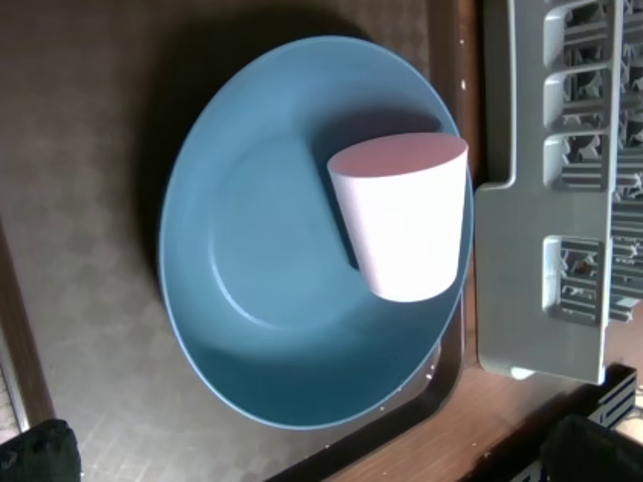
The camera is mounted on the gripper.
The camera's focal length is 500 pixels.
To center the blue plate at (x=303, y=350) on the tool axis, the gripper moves 0.004 metres to the left and 0.108 metres down.
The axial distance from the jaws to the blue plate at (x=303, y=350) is 0.184 metres.
